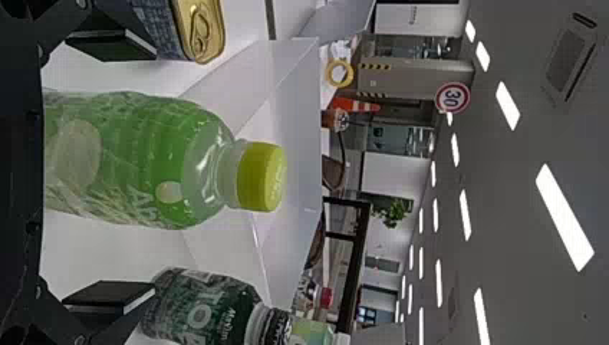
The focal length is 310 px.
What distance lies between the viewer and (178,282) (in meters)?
0.29

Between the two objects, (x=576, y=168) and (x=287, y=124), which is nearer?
(x=287, y=124)

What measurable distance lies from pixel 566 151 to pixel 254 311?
3878 millimetres

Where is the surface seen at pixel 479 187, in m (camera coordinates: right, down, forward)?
(3.249, 0.304, 5.768)

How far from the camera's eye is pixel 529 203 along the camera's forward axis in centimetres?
374.9

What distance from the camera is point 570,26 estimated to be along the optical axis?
327.4 centimetres

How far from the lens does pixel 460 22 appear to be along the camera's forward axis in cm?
928.5

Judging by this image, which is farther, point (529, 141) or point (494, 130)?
point (494, 130)

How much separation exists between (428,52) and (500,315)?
27.596ft

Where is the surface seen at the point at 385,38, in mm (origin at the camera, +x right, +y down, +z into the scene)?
(2652, -4378, 10163)

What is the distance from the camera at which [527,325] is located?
3420 mm

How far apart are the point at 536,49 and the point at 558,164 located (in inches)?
74.42

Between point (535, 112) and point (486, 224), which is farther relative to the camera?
point (486, 224)

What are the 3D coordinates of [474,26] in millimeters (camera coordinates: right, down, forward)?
(4382, -3738, 7948)

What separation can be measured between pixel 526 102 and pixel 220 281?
507.9cm

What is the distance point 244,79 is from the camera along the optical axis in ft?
1.04

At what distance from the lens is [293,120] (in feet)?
1.74

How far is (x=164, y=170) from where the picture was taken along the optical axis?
140mm

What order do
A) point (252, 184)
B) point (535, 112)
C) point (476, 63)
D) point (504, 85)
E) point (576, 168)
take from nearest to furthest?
point (252, 184)
point (576, 168)
point (535, 112)
point (504, 85)
point (476, 63)

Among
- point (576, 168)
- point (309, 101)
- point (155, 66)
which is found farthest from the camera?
point (576, 168)

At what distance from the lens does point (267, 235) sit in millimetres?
573

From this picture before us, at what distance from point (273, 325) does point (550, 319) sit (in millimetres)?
3911

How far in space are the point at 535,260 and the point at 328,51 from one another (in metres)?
3.58
